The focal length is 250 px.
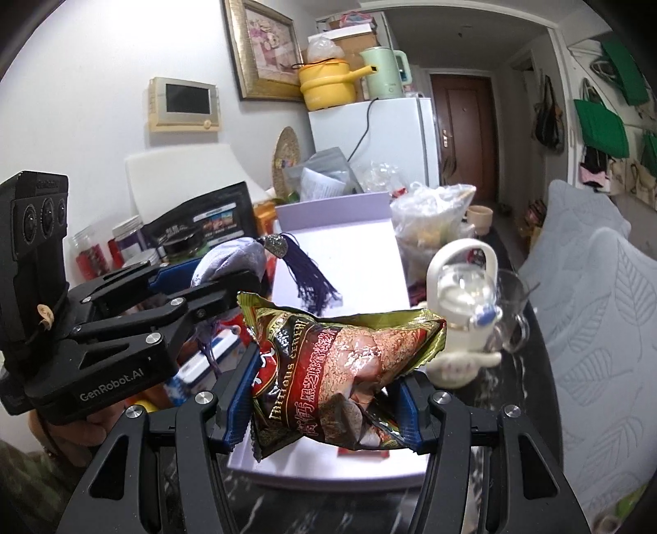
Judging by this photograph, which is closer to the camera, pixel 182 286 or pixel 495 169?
pixel 182 286

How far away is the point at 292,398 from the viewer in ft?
0.260

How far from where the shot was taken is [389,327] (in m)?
0.102

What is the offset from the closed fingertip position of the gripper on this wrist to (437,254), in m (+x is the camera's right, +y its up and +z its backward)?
(0.119, 0.063, -0.115)

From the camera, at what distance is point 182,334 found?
3.89 inches

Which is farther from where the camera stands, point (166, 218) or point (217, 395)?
point (166, 218)

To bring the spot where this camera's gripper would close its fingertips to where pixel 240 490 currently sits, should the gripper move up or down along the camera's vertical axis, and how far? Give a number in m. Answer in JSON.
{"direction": "down", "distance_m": 0.223}

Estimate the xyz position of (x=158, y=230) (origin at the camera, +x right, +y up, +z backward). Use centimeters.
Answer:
(-32.5, 9.9, -41.6)

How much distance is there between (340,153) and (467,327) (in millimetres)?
494

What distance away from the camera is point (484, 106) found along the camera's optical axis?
236.3 cm

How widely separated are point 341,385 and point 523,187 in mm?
3311

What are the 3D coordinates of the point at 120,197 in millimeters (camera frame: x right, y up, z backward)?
(-422, 172, -381)

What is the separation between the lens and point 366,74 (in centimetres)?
67.2

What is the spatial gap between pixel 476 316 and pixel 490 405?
15.3 cm

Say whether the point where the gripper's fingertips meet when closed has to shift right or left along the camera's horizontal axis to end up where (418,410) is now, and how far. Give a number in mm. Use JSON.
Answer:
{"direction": "right", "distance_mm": 29}

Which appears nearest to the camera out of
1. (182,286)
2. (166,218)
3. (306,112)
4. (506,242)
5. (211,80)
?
(182,286)

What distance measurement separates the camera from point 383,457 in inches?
9.40

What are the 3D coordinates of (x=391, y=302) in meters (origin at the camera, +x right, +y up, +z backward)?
(0.105, -0.034, -0.375)

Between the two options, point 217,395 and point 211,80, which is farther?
point 211,80

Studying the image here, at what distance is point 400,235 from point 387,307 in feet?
0.508

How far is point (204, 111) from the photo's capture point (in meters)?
0.513

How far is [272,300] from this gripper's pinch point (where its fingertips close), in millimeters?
304

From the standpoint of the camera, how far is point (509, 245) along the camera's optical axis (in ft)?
6.394

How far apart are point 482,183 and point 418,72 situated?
6.122 feet

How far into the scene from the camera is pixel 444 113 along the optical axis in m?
2.709

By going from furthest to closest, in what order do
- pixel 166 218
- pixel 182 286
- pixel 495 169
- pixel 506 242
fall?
pixel 495 169, pixel 506 242, pixel 166 218, pixel 182 286

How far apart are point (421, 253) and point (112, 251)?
2.024 ft
